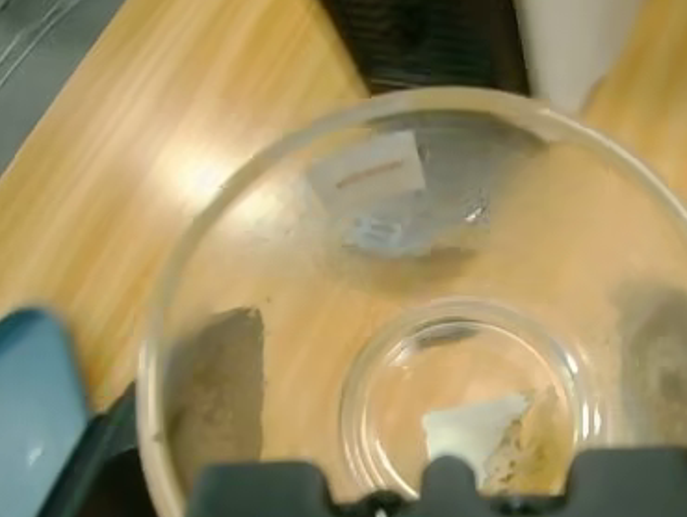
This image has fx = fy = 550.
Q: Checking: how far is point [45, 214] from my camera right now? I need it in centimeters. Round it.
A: About 45 centimeters
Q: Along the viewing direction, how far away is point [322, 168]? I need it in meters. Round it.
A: About 0.11 meters
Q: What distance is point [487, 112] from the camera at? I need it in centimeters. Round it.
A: About 10 centimeters
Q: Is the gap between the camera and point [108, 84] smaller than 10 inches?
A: No
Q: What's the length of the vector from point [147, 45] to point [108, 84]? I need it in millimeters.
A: About 43 millimeters
